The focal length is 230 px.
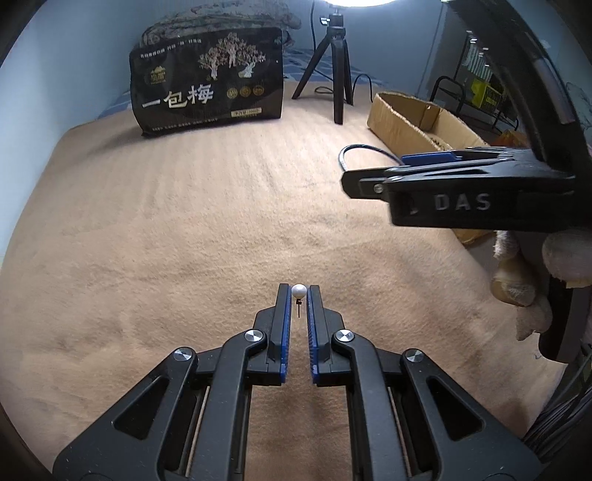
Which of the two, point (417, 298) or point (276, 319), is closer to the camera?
point (276, 319)

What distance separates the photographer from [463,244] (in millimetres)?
199

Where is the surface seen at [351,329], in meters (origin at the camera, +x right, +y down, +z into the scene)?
(0.038, 0.066, 0.144)

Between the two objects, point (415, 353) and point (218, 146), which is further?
point (218, 146)

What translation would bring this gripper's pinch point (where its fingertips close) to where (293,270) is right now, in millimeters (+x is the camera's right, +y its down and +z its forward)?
(-2, -7, 38)

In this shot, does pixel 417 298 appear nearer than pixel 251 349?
No

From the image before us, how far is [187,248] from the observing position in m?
0.17

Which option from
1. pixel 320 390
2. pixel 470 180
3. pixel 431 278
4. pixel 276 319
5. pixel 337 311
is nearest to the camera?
pixel 470 180

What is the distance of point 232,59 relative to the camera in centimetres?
24.8

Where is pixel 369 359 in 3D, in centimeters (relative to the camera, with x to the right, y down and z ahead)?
(2.5, 4.3, 6.6)

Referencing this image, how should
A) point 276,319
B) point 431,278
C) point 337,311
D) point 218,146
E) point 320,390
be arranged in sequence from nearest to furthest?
1. point 276,319
2. point 320,390
3. point 337,311
4. point 431,278
5. point 218,146

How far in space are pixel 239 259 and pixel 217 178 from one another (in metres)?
0.10

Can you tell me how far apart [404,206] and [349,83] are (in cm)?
40.6

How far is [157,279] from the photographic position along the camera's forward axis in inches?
5.95

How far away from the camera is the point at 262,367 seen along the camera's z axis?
6.9 cm

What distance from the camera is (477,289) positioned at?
0.546 feet

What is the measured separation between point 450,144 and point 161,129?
0.50m

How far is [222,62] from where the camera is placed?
24.6cm

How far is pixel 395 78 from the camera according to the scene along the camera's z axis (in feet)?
5.02

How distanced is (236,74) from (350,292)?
320 mm

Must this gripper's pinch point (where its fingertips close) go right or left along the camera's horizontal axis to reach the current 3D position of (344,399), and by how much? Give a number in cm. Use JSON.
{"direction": "right", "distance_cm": 3.1}

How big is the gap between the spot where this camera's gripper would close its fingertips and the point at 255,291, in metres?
0.04

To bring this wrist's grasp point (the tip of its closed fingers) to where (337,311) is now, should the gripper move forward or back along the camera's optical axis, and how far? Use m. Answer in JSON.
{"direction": "forward", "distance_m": 0.021}

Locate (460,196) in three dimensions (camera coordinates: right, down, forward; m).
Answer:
(0.060, -0.013, 0.067)

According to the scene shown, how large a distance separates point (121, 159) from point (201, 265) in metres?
0.23

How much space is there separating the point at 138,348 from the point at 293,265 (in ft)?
0.44

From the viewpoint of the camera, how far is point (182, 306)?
14.2 centimetres
